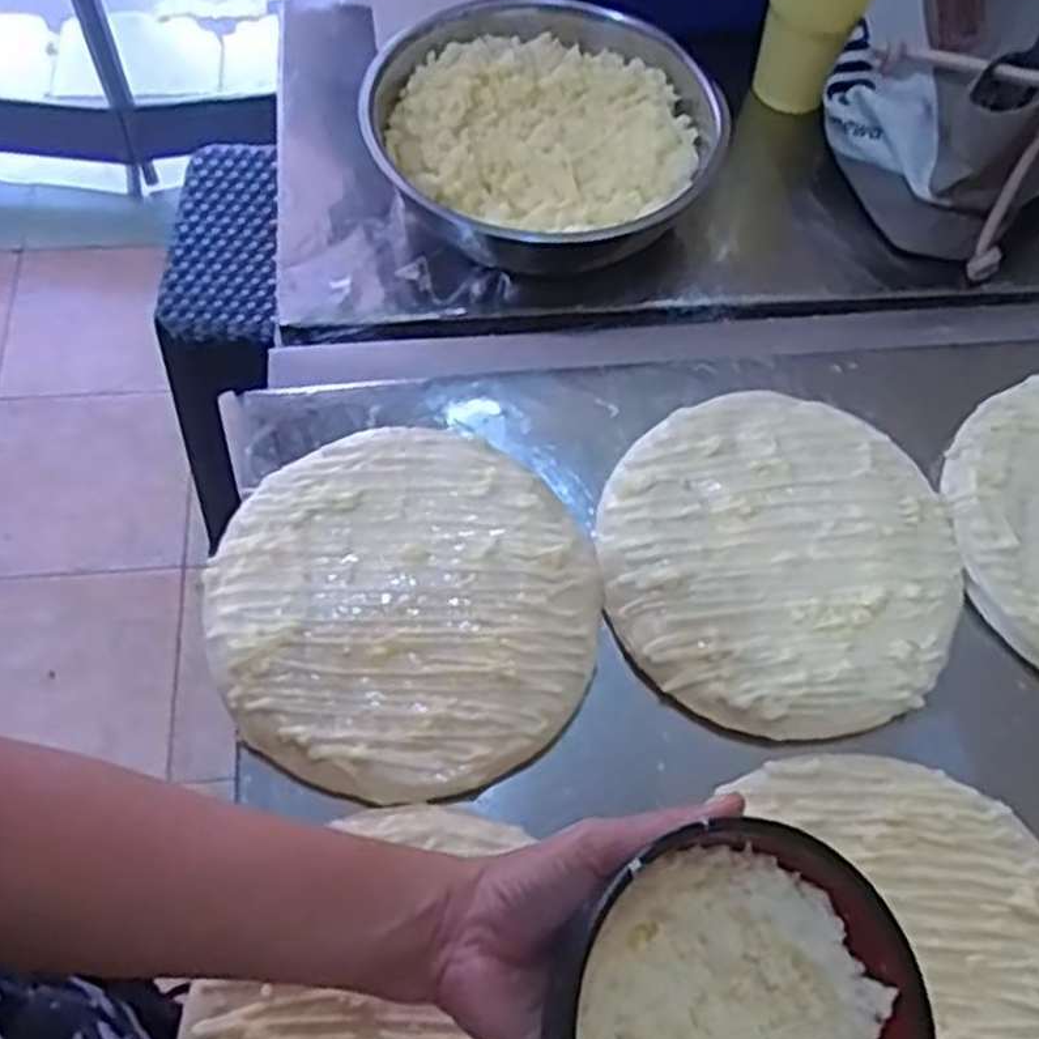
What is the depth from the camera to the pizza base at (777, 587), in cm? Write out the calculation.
Opposite edges: (597, 562), (961, 562)
Actual size across the line of sight ≈ 20.1 cm
Apparent size = 961 - 597 = 364 px
Focal length ≈ 1010 px
Distance = focal length × actual size / apparent size = 1010 × 20.1 / 364 = 55.8 cm
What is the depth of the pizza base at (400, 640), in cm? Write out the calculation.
Opposite edges: (202, 615), (601, 615)
Actual size across the line of sight ≈ 21.3 cm
Apparent size = 601 - 202 = 399 px
Distance = focal length × actual size / apparent size = 1010 × 21.3 / 399 = 53.9 cm
